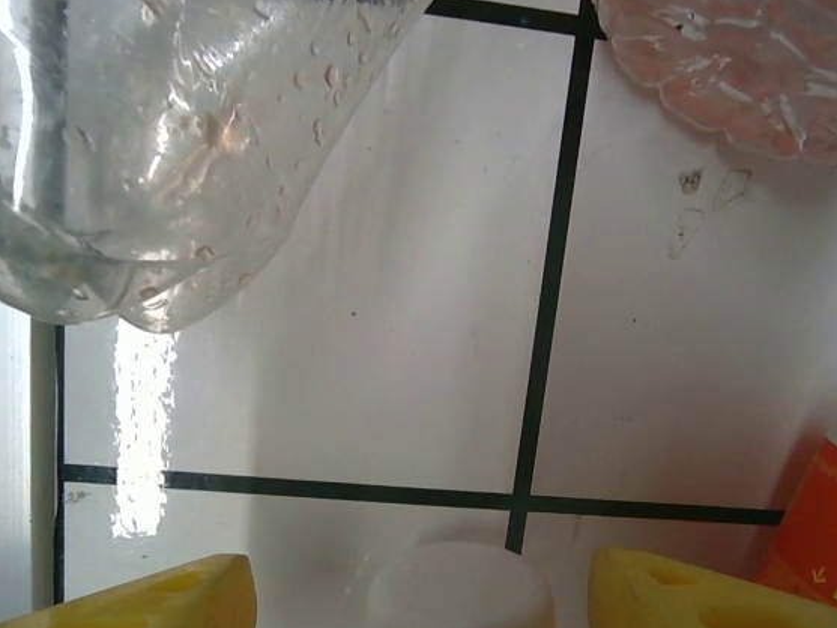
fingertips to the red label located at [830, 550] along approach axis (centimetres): 1
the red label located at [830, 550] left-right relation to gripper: right
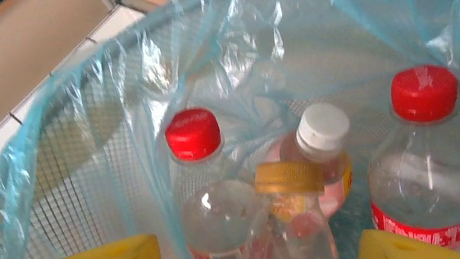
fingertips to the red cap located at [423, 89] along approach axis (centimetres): 8
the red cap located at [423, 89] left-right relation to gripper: right
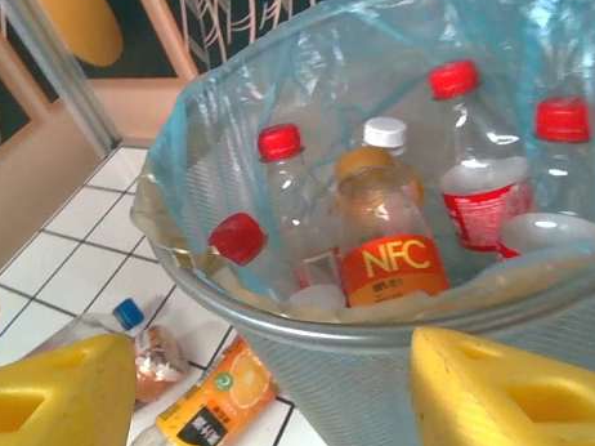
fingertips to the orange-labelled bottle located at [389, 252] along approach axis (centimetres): 17
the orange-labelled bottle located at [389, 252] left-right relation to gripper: right
